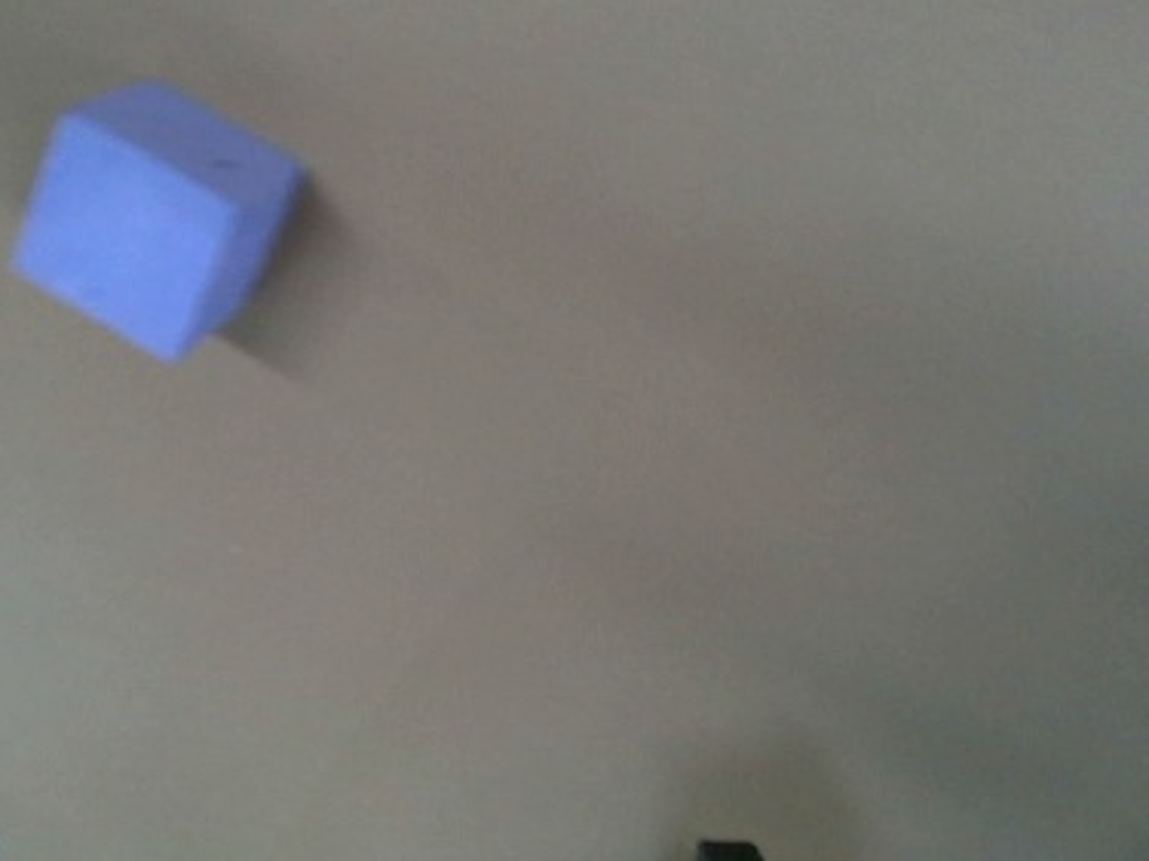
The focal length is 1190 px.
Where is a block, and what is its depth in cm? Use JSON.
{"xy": [163, 200], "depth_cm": 36.7}
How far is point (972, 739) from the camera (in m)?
0.436
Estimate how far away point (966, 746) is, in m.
0.438
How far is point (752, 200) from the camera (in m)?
0.378
